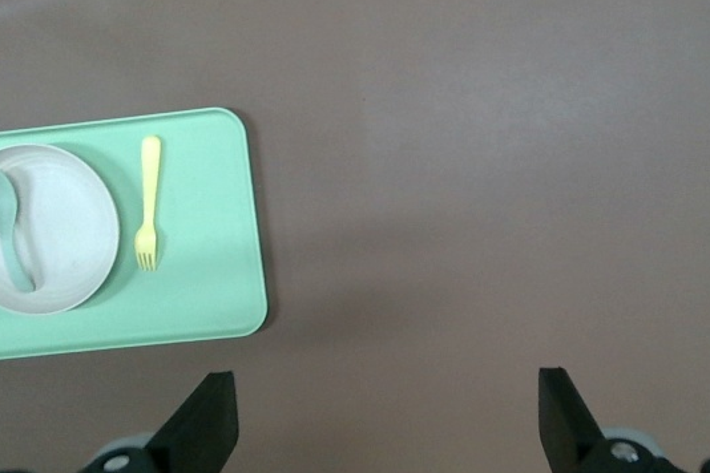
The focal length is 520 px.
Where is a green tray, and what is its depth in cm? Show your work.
Pixel: (204, 294)
Edge pixels: (110, 120), (132, 346)
Apparent size = √((132 − 110)² + (346 − 120)²) = 227 px
Actual size ≈ 26.8 cm
Depth = focal length × actual size / apparent size = 520 × 26.8 / 227 = 61.4 cm
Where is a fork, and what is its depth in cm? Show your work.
Pixel: (150, 146)
Edge pixels: (144, 270), (149, 136)
Apparent size = √((149 − 144)² + (270 − 136)²) = 134 px
Actual size ≈ 15.6 cm
Depth = focal length × actual size / apparent size = 520 × 15.6 / 134 = 60.5 cm
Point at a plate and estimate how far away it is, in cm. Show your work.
Pixel: (68, 227)
Edge pixels: (56, 148), (56, 311)
Apparent size = 311 − 148 = 163 px
Actual size ≈ 19.2 cm
Depth = focal length × actual size / apparent size = 520 × 19.2 / 163 = 61.3 cm
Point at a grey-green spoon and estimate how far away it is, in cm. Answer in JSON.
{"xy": [3, 190], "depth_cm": 58.1}
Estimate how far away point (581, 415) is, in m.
0.119
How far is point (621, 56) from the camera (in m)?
0.570
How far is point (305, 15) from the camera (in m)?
0.581
